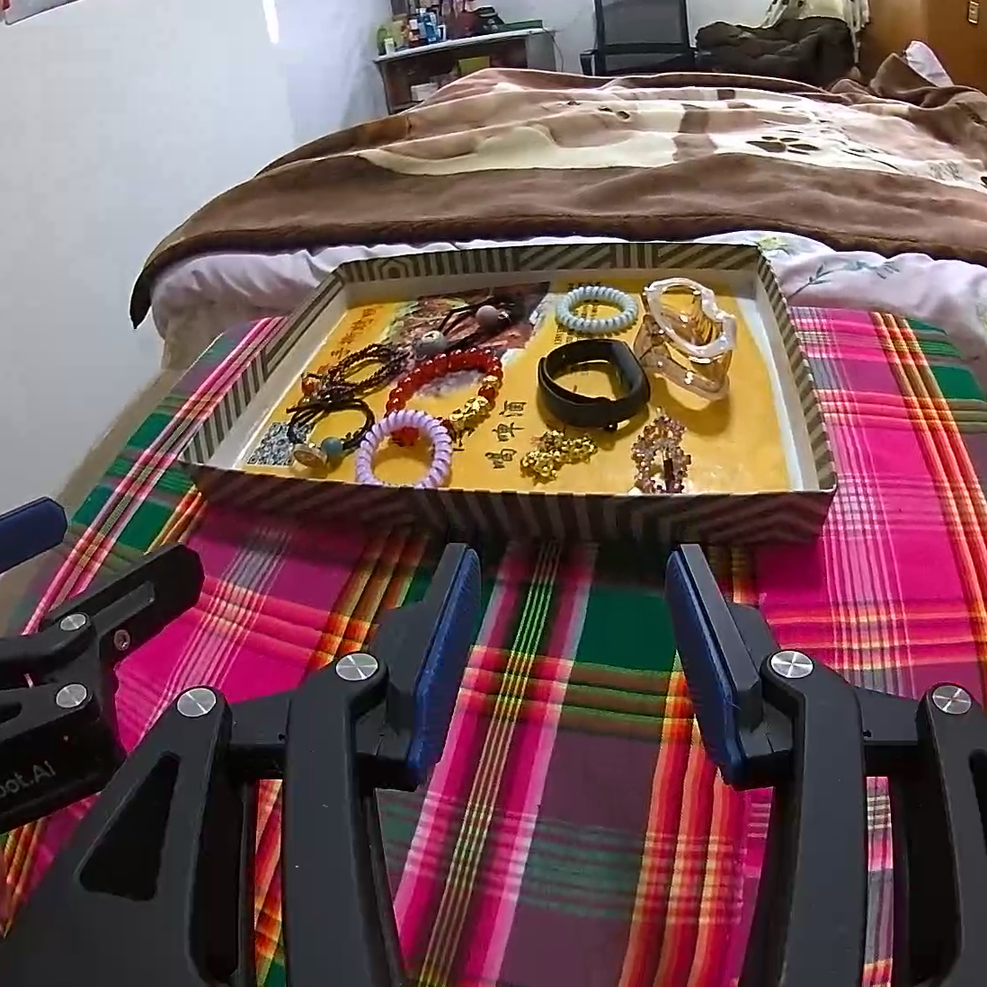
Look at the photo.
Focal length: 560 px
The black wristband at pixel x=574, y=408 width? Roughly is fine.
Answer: 54 mm.
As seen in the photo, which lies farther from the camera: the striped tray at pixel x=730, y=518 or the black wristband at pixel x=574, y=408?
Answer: The black wristband.
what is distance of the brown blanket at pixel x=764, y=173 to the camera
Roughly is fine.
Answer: 738 mm.
